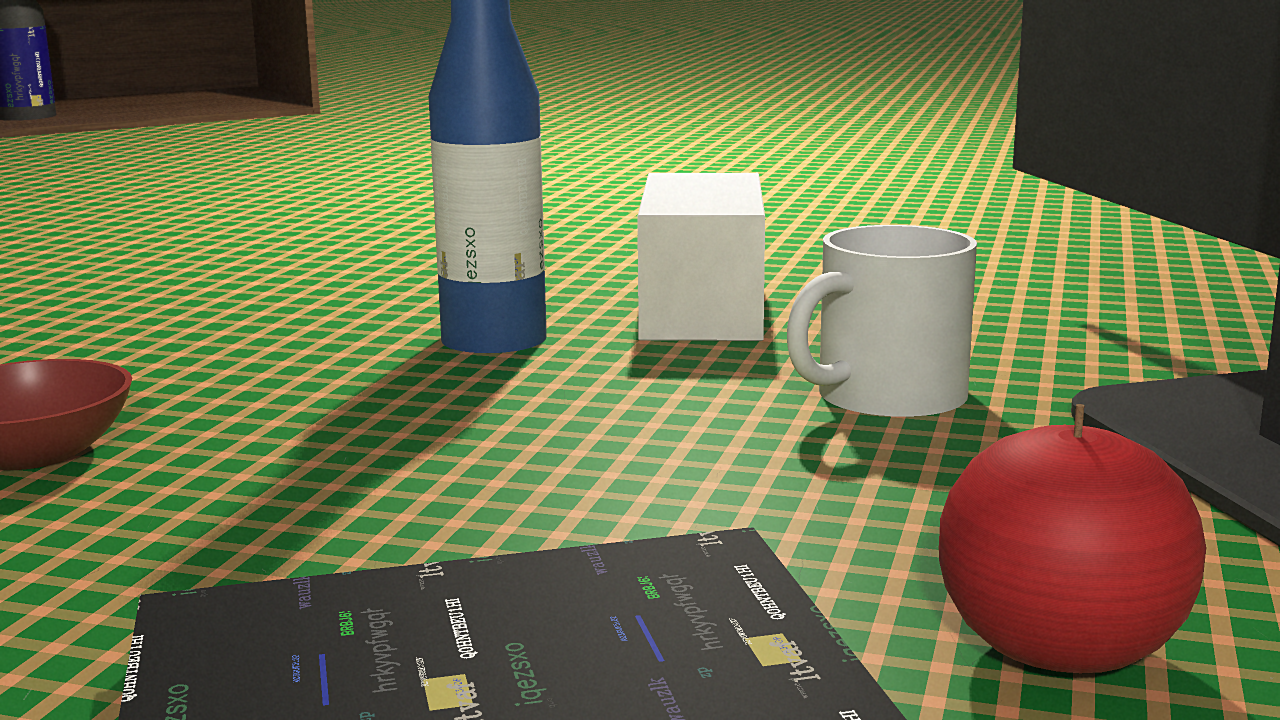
From the camera, how far is the box at (701, 257)? Tell me briefly.
=> Depth: 81.9 centimeters.
From the camera, how far is the mug at (889, 320)? Tell me briefly.
=> Depth: 69.5 centimeters.
From the camera, how far is point (1086, 492)? Tell me briefly.
=> Depth: 43.9 centimeters.
From the camera, how far is point (345, 171)? Tell me briefly.
=> Depth: 138.0 centimeters.
From the camera, how far is point (798, 247)? Tell me briefly.
=> Depth: 105.7 centimeters.
From the camera, how far is point (1276, 407)? Tell me briefly.
=> Depth: 63.8 centimeters.
Which has the larger depth value, point (936, 572) or point (973, 519)? Answer in a sentence.
=> Point (936, 572) is further.
